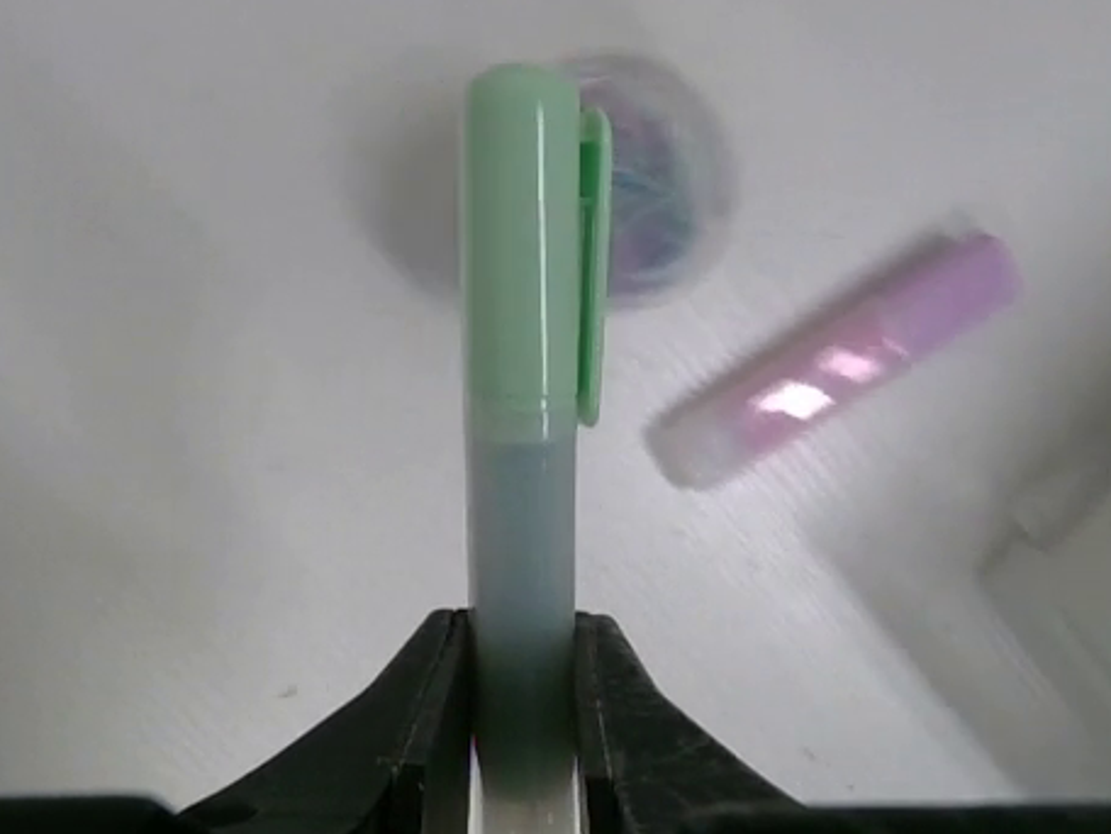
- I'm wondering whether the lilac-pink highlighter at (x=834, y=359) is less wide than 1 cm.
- no
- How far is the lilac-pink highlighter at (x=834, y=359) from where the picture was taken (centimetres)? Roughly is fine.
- It's 28 cm away.
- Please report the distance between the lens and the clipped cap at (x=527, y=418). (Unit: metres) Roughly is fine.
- I'd say 0.12 m.
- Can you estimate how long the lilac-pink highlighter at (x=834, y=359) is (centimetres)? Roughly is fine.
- It's about 12 cm long.
